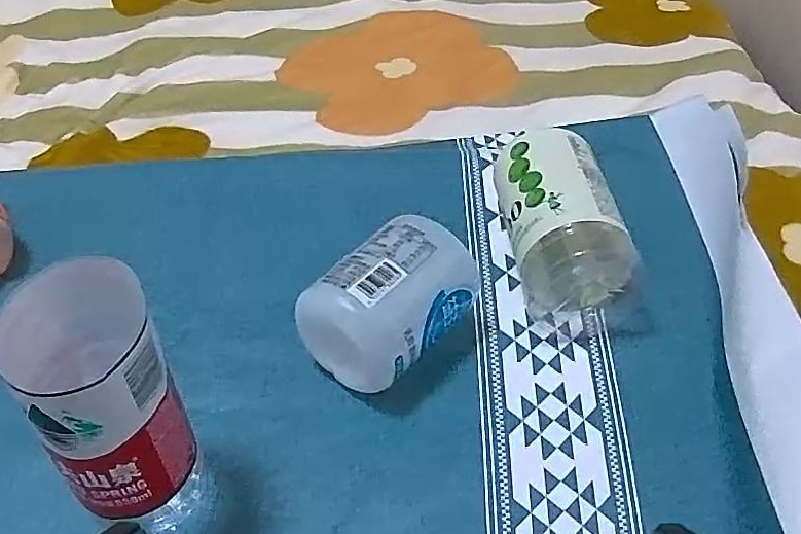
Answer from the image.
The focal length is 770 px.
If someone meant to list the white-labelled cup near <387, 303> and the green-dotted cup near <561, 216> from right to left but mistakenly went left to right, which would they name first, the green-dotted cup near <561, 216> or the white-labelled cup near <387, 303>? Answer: the white-labelled cup
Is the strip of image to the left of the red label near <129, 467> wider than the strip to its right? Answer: no
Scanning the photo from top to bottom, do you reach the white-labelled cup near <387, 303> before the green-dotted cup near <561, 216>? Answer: no
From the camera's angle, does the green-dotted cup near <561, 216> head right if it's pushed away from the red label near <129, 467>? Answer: yes
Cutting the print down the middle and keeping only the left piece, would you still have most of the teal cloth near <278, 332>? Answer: yes
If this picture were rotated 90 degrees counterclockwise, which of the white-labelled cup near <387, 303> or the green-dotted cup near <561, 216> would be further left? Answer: the green-dotted cup
